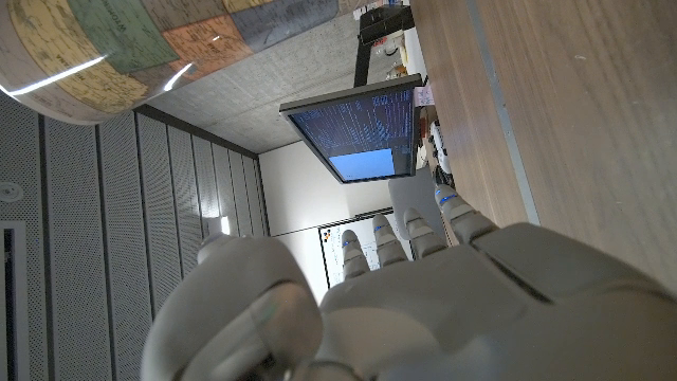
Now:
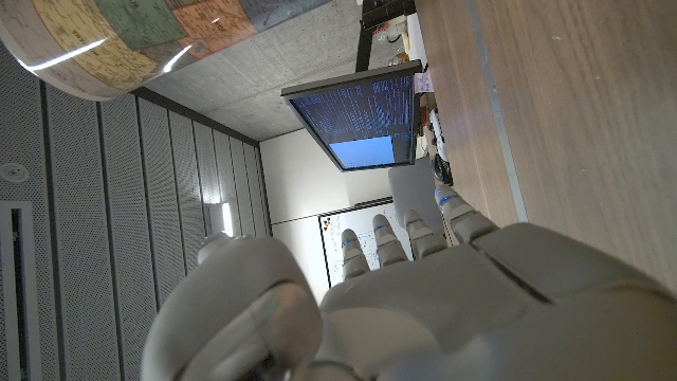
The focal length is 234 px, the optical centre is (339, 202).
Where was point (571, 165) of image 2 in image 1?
[602, 195]
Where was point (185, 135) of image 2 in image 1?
[184, 150]
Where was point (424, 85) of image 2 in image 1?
[424, 98]
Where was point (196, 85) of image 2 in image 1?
[195, 99]
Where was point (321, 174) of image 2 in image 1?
[320, 184]
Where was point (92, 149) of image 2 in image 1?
[89, 166]
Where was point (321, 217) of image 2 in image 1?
[321, 229]
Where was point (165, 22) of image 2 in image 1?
[155, 45]
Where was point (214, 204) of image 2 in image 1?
[212, 218]
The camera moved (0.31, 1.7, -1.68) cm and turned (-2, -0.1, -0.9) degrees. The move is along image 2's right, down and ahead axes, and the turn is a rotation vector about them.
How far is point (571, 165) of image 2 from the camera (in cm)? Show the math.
Same point in image 1: (602, 195)
Lens distortion: small
Without the rotation = (602, 195) rotated by (2, 0.1, 0.9) degrees = (603, 191)
Parallax in x = 603 - 571 = 32 px
Pixels from centre = 603 - 339 = 264 px
Depth = (focal length * move right - pixels from centre * move ahead) / parallax = (234 * 0.31 - 264 * (-1.68)) / 32 = (72.54 - (-443.52)) / 32 = 516.06 / 32 = 16.1 cm
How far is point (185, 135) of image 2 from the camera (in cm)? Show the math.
Same point in image 1: (184, 150)
Lens distortion: small
Without the rotation = (184, 150) rotated by (2, 0.1, 0.9) degrees = (184, 139)
Parallax in y = 139 - 135 = 4 px, too small to triangulate
Estimated depth ≈ 169.4 cm
